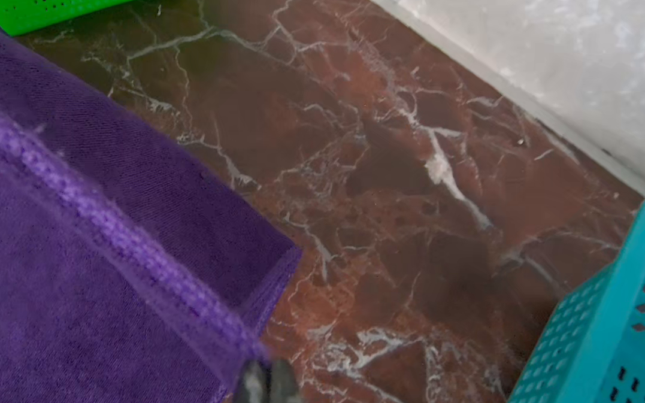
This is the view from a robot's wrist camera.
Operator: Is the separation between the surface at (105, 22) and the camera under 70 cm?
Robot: yes
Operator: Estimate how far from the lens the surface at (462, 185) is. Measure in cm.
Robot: 34.6 cm
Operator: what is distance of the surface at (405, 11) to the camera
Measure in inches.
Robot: 15.9 in
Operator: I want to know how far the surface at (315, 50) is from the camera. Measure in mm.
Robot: 361 mm
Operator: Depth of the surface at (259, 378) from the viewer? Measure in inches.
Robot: 3.5 in
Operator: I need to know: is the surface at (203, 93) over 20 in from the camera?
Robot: no
